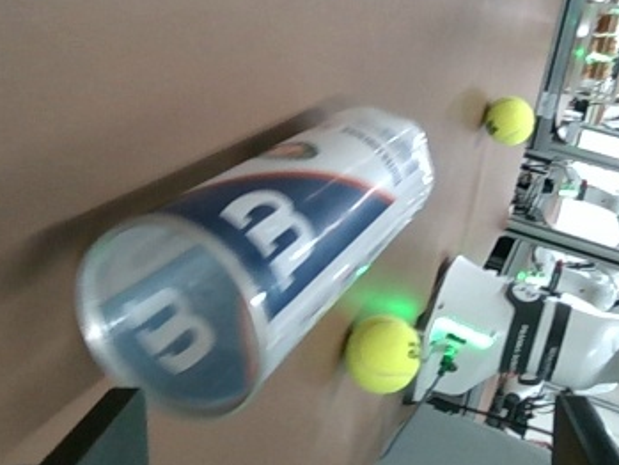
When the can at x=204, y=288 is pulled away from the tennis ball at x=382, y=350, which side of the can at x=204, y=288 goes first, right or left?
left

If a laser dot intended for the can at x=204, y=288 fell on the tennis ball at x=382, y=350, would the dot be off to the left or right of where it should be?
right

